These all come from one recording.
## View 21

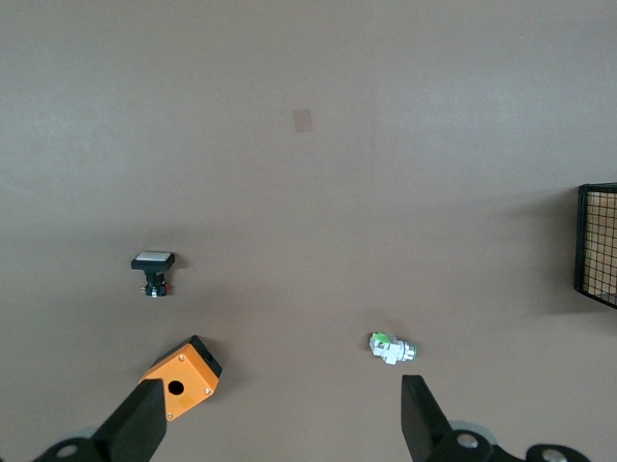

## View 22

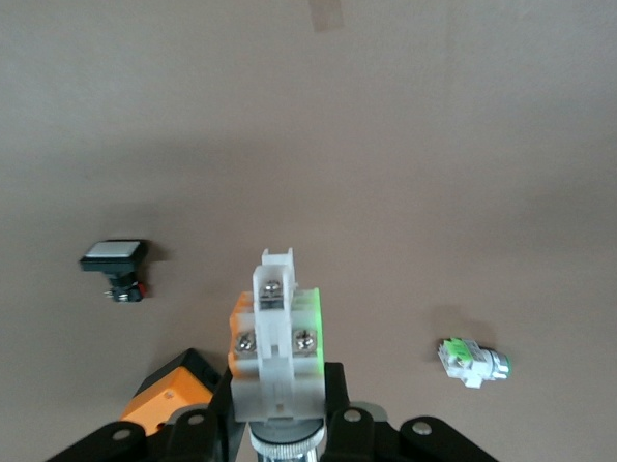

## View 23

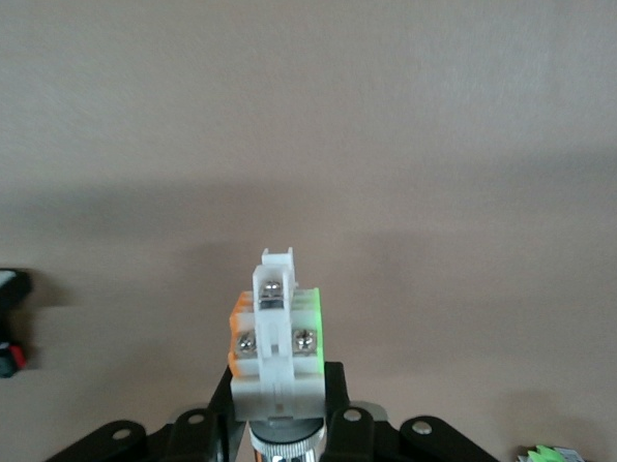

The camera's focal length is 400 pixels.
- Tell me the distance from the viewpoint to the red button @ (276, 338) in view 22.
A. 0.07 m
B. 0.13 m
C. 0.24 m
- B. 0.13 m
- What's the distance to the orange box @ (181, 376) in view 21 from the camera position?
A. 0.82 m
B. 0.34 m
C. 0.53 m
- C. 0.53 m
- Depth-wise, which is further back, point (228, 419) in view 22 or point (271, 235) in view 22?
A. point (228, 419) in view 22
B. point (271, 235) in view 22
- B. point (271, 235) in view 22
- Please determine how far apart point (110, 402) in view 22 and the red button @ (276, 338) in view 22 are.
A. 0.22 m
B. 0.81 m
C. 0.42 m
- C. 0.42 m
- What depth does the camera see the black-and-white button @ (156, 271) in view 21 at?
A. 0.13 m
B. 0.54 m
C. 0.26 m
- B. 0.54 m
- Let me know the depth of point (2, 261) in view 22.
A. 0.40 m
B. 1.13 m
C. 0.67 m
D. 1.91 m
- A. 0.40 m
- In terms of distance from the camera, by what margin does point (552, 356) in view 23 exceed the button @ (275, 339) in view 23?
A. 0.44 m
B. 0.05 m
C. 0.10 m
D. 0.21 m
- C. 0.10 m
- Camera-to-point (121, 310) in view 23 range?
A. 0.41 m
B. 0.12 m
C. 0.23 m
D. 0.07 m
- C. 0.23 m
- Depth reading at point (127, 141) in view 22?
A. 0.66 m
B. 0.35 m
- B. 0.35 m
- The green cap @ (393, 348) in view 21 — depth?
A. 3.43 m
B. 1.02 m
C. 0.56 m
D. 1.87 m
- C. 0.56 m
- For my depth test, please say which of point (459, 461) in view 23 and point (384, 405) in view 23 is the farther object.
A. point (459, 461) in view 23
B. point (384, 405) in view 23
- B. point (384, 405) in view 23
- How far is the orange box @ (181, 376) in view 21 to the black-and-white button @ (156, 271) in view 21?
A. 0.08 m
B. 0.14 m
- B. 0.14 m
